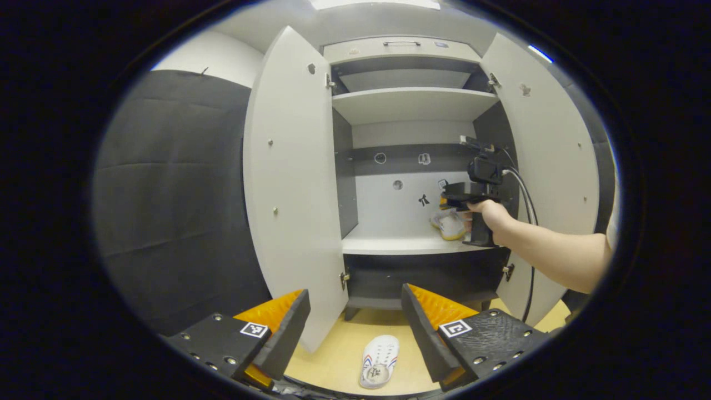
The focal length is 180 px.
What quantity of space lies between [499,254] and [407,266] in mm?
368

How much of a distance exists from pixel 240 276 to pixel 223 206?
1.481 ft

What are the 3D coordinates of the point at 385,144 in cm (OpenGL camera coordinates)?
(11.6, 25.2, -64.4)

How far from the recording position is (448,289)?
44.3 cm

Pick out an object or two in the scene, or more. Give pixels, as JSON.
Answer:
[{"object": "floor", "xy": [333, 361]}]

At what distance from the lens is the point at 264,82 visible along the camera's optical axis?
16.7cm

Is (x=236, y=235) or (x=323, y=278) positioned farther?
(x=236, y=235)

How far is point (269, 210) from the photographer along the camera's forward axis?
0.671 feet

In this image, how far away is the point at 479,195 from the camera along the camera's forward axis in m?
0.259

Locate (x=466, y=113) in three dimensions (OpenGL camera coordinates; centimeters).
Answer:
(38.6, 34.9, -45.2)

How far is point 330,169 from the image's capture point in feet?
1.296

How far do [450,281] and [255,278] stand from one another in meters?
0.913

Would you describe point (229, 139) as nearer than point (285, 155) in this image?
No

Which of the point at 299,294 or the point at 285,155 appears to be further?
the point at 285,155

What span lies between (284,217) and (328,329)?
1.074ft

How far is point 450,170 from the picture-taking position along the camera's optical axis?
0.598 meters

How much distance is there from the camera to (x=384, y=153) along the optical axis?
65.0cm

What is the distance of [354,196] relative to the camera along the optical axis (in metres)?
0.662
